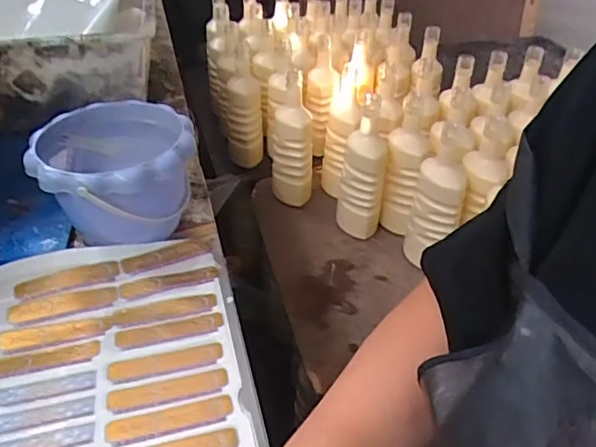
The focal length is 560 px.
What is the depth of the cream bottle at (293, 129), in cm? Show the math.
Opposite edges: (291, 69), (290, 205)
Actual size ≈ 25.5 cm
Size in the image = sqrt((291 - 290)^2 + (205 - 69)^2) = 136 px
Depth = focal length * actual size / size in the image = 560 * 25.5 / 136 = 105.0 cm
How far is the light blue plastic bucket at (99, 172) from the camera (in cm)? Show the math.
Opposite edges: (23, 155), (194, 155)
Actual size ≈ 17.5 cm
Size in the image = 194 - 23 = 171 px
Depth = focal length * actual size / size in the image = 560 * 17.5 / 171 = 57.3 cm
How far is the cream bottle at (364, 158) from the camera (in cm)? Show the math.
Opposite edges: (373, 94), (354, 238)
Actual size ≈ 25.1 cm
Size in the image = sqrt((373 - 354)^2 + (238 - 94)^2) = 145 px
Depth = focal length * actual size / size in the image = 560 * 25.1 / 145 = 96.9 cm
